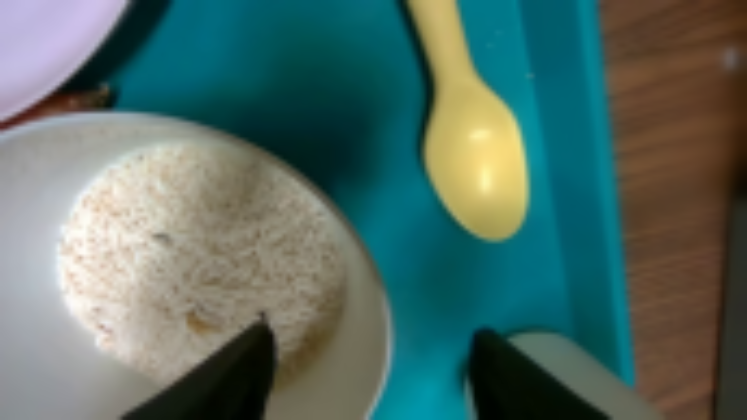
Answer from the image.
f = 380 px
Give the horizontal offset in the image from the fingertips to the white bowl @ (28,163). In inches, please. My estimate is 3.4 inches left.
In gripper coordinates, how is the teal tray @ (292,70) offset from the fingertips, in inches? Move the gripper 1.0 inches left, 2.3 inches up and 2.2 inches forward.
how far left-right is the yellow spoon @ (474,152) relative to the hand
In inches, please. Maybe 1.3 inches right.
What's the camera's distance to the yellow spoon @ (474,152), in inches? I'd estimate 4.8 inches.
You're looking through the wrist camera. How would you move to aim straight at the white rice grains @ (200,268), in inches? The move is 2.2 inches left and 0.0 inches up.
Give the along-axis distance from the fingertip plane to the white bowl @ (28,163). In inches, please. 0.7 inches along the approach axis.
